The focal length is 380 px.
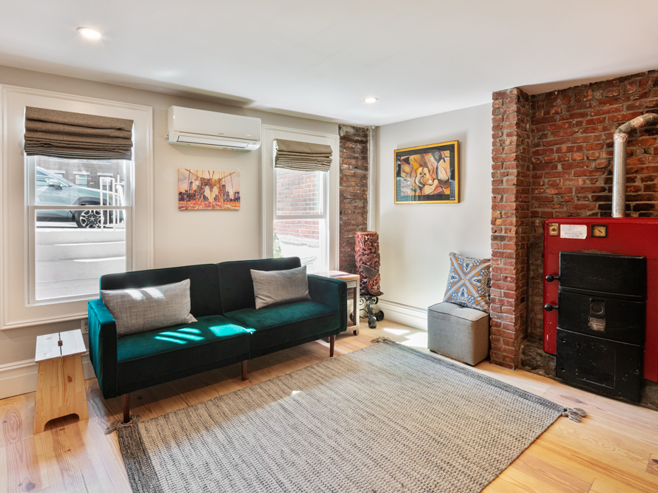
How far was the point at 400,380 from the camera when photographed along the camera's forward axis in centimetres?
321

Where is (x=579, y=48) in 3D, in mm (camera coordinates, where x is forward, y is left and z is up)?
(2557, -1635, 1294)

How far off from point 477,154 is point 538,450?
2739 mm

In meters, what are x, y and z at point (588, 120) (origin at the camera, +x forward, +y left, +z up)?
(3.28, -2.16, 1.06)

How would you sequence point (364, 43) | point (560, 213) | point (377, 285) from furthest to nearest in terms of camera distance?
point (377, 285) → point (560, 213) → point (364, 43)

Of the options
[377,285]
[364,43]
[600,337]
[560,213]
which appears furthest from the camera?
[377,285]

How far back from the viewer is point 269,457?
7.19 feet

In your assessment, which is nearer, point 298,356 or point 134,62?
point 134,62

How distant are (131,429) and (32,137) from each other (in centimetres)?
221

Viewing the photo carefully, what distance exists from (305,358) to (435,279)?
5.80 ft

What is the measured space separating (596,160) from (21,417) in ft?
15.6

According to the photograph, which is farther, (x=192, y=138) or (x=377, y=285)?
(x=377, y=285)

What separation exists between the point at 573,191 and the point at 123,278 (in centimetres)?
385

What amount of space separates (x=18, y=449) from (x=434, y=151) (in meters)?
4.31

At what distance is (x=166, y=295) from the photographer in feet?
9.83

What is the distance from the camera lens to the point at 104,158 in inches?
121

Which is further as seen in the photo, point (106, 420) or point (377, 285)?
point (377, 285)

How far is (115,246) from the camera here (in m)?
3.29

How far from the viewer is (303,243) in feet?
15.5

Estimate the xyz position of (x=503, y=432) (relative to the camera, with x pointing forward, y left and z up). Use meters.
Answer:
(2.47, -1.11, -1.18)

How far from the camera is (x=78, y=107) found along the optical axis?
3.00 metres

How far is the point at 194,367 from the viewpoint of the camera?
8.91ft

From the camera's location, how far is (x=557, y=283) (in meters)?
3.22
